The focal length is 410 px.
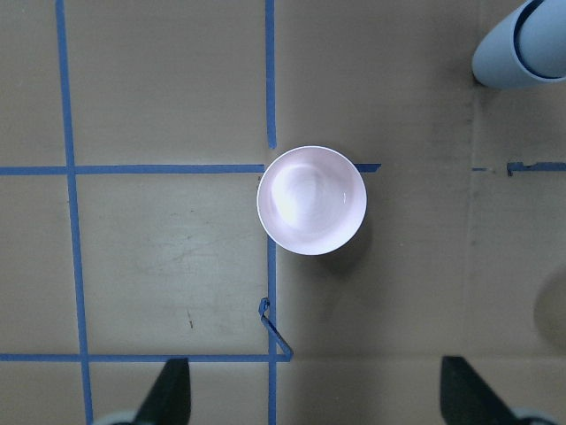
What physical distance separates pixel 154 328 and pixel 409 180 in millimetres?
366

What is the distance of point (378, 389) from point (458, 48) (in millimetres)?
424

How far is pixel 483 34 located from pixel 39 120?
52.4 cm

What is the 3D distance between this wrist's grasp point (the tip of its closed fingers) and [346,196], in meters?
0.327

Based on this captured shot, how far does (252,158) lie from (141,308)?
0.235 m

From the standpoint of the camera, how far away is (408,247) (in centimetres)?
49.7

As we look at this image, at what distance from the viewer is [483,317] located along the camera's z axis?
508 millimetres

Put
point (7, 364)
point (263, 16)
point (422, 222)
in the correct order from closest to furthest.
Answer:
1. point (263, 16)
2. point (422, 222)
3. point (7, 364)

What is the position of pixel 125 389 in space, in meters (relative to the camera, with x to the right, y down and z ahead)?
(-0.209, 0.229, 0.529)

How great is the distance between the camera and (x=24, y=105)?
0.480 meters

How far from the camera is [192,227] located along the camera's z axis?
0.498m

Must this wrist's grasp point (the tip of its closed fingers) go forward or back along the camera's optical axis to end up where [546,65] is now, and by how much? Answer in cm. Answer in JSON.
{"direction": "forward", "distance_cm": 18.4}

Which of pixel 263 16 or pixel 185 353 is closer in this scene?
pixel 263 16

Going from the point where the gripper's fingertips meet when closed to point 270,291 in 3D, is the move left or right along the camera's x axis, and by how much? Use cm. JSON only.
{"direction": "left", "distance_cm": 3.3}

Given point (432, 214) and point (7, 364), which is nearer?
point (432, 214)

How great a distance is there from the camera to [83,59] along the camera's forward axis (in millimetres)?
472

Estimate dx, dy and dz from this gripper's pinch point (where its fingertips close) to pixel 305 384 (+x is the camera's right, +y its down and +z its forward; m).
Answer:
(0.012, 0.163, 0.364)

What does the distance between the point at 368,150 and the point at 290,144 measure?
0.092m

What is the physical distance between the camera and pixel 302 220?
0.491 meters

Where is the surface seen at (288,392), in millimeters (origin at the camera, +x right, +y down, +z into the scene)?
(2, 232, 526)

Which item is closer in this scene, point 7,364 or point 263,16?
point 263,16

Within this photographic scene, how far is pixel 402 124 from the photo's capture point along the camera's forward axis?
18.80 inches

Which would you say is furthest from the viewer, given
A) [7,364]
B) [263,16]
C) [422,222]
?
[7,364]

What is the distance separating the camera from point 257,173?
1.601ft

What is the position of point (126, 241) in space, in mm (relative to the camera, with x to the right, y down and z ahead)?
(-197, 36, 501)

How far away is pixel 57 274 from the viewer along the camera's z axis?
50.8 cm

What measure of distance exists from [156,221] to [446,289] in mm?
365
